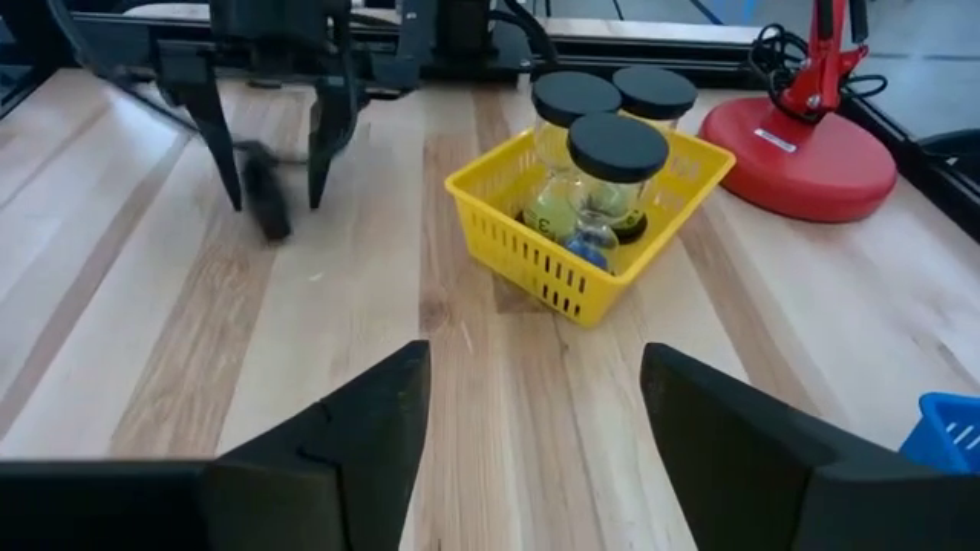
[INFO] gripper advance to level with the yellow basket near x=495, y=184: 8.2 inches.
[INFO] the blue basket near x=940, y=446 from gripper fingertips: 7.1 inches.
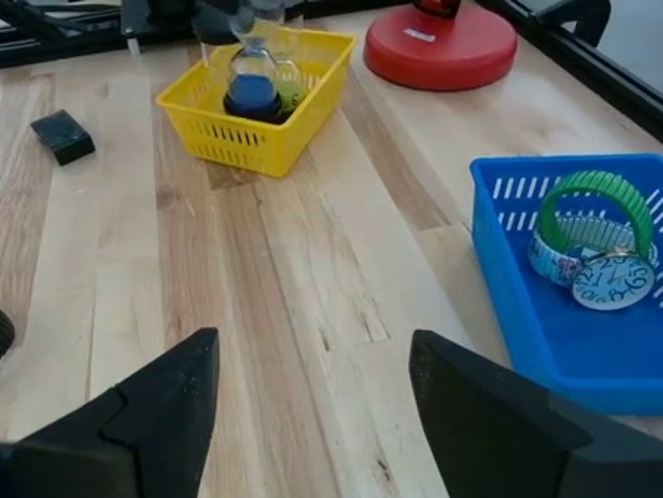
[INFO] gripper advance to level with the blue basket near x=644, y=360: 4.9 inches.
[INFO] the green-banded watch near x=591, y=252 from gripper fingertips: 9.6 inches.
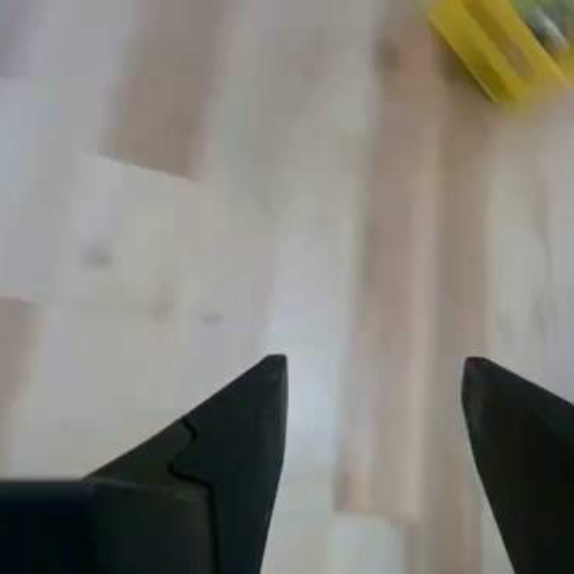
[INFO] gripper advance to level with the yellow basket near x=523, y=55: 9.1 inches.
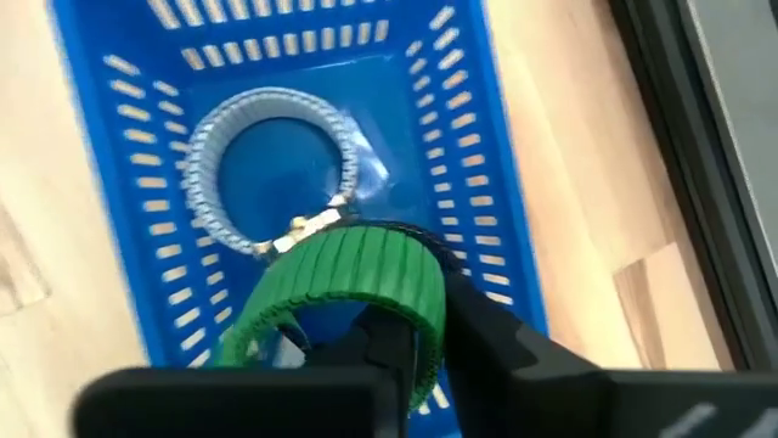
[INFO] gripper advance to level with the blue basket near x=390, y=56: 3.2 inches.
